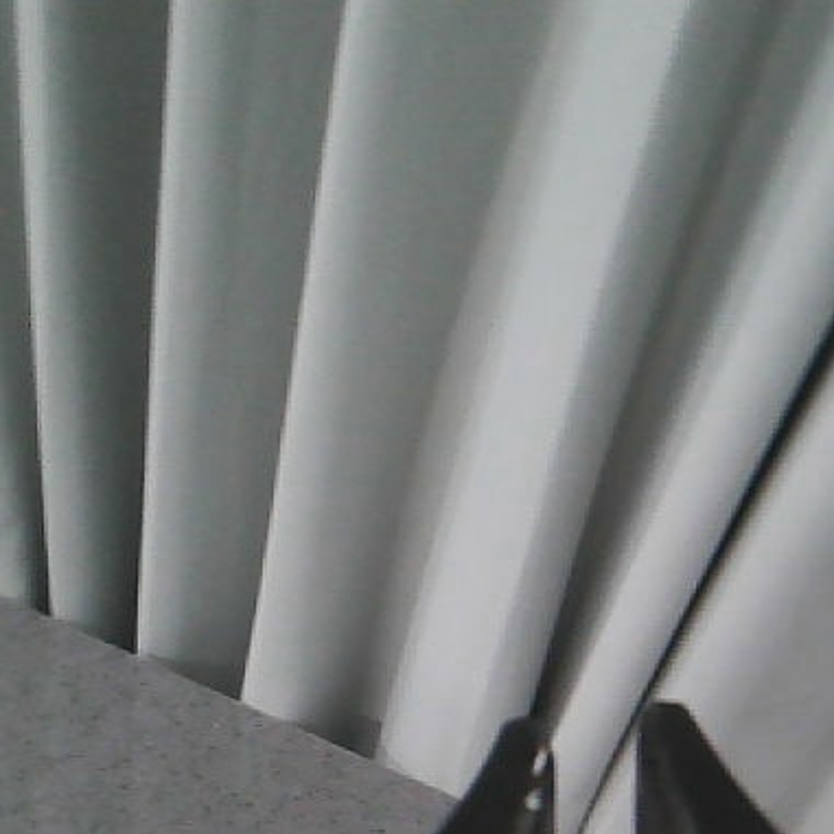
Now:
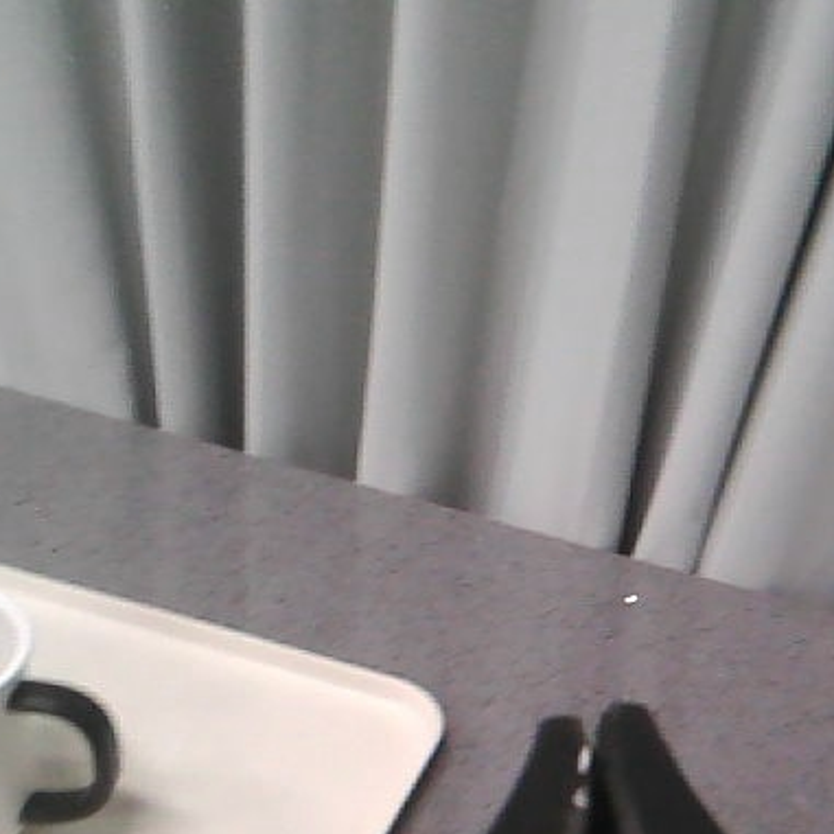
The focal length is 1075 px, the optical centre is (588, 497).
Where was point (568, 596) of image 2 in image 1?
out of view
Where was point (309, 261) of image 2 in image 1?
[202, 483]
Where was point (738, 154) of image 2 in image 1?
[642, 466]
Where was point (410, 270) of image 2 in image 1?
[296, 521]
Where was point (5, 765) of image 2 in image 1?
out of view
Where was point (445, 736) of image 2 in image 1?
out of view
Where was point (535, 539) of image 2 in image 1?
[413, 792]
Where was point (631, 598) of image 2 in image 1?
out of view
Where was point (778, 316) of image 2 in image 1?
[676, 624]
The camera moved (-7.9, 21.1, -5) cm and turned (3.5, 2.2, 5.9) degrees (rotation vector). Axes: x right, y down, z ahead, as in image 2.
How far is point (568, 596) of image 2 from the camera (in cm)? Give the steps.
Match in image 1: out of view, so can't triangulate
Depth ≈ 66.0 cm
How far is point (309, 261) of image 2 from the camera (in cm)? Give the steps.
Match in image 1: (202, 483)
Lens distortion: small
With the camera's turn undone = (202, 483) rotated by (-3.5, -2.2, -5.9) degrees = (158, 591)
Shift in y = 591 − 261 = 330 px
Pixels from centre = 591 − 497 = 94 px
Depth = (focal length × move down − pixels from centre × move ahead) / shift = (1075 × 21.1 − 94 × (-5)) / 330 = (22682.5 − (-470)) / 330 = 23152.5 / 330 = 70.2 cm
